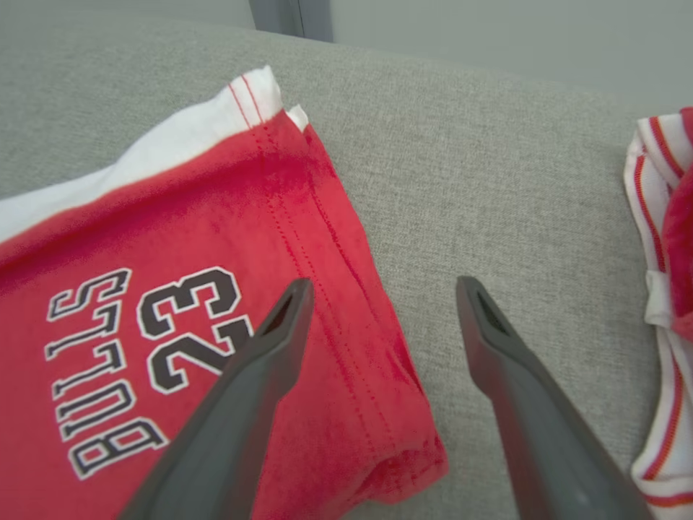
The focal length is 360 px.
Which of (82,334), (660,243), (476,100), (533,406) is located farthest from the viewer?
(476,100)

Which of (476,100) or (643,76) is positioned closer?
(476,100)

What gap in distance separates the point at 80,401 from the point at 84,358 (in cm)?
1.3

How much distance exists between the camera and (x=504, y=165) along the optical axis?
0.543 ft

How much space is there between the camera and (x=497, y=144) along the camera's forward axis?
172mm

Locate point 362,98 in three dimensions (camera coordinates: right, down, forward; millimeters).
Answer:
(9, -85, 187)

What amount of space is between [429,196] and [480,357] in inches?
3.57

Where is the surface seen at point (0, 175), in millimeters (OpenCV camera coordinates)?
(-158, -39, 165)

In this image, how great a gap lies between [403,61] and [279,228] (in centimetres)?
13.8

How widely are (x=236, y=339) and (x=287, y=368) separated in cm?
3.7

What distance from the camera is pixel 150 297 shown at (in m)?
0.120

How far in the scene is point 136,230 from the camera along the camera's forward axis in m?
0.127

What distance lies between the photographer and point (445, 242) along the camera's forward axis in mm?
148

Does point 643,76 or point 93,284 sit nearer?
point 93,284

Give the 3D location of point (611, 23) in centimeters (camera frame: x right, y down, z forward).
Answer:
(31.0, -27.8, 38.5)

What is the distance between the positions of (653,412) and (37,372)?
0.207m

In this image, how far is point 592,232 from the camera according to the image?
149 mm

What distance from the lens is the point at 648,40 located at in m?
0.388

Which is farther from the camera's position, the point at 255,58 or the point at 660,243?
the point at 255,58

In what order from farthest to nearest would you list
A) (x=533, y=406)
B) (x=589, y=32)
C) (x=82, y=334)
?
1. (x=589, y=32)
2. (x=82, y=334)
3. (x=533, y=406)

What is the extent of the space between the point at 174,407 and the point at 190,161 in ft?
0.256

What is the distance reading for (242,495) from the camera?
6.4cm

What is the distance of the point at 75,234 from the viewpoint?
4.79 inches
